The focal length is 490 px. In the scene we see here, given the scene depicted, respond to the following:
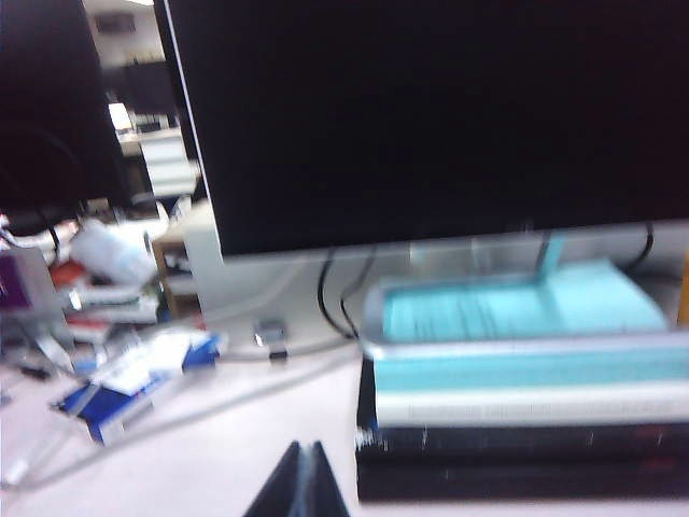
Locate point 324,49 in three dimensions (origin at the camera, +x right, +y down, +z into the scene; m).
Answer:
(-0.019, -0.154, 0.363)

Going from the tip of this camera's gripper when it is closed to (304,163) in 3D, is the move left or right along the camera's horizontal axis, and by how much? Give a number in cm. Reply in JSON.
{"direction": "left", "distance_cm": 2.9}

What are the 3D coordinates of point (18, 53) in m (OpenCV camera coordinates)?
(-0.427, -0.262, 0.629)

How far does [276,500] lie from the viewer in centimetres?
7.9

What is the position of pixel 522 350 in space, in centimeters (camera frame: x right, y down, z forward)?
(14.3, 7.8, 41.0)

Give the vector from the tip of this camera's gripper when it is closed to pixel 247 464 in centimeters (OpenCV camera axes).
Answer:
(-8.9, 15.9, 36.7)

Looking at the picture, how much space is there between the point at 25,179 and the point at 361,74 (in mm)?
590

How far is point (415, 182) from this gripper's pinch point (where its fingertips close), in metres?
0.329

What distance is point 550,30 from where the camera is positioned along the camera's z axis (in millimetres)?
351

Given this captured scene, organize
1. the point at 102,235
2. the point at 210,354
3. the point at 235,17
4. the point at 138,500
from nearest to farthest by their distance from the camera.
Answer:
the point at 235,17 → the point at 138,500 → the point at 210,354 → the point at 102,235

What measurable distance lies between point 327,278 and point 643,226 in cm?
34.6

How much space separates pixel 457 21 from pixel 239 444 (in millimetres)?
425

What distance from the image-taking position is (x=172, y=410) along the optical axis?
552 mm

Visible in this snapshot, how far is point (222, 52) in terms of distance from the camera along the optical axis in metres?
0.363

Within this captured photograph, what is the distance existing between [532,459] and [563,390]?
2.38 inches

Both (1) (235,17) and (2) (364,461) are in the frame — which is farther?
(2) (364,461)

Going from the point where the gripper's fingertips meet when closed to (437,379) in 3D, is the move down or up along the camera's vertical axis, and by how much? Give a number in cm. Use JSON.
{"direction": "down", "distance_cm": 6.6}

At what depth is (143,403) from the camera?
21.53 inches

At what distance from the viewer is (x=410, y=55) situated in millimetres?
363

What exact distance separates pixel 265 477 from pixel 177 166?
12.684ft

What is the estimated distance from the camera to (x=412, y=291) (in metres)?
0.541

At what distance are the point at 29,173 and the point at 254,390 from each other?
0.466m

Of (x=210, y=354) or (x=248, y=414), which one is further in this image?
(x=210, y=354)

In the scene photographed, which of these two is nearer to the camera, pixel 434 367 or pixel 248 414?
pixel 434 367

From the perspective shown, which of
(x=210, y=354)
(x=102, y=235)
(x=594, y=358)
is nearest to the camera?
(x=594, y=358)

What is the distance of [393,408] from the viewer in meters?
0.415

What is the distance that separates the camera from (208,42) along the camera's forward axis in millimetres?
360
